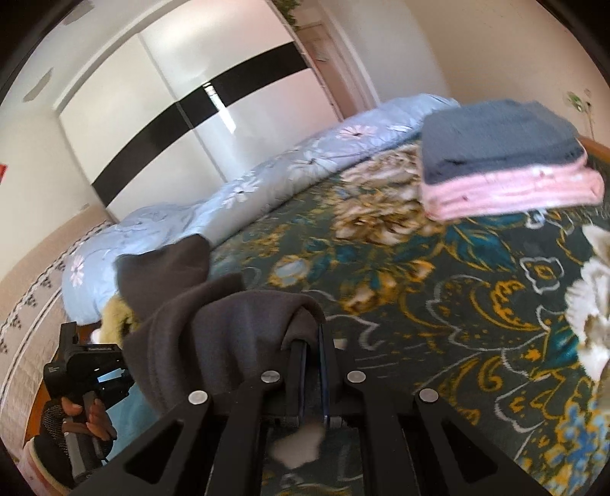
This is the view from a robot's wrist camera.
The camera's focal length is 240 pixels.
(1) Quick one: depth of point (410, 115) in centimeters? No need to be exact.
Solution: 57 cm
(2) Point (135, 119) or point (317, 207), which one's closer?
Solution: point (317, 207)
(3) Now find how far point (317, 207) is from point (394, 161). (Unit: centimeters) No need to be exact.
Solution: 23 cm
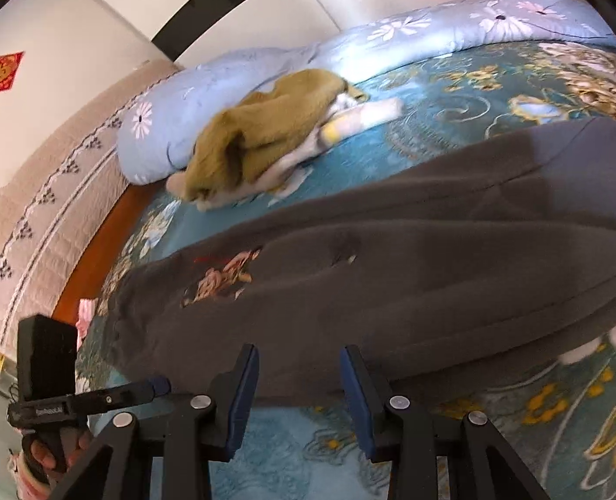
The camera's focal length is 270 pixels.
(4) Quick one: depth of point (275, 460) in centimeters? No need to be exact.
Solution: 14 cm
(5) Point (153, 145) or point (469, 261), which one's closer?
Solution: point (469, 261)
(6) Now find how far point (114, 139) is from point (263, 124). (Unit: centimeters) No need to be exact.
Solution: 103 cm
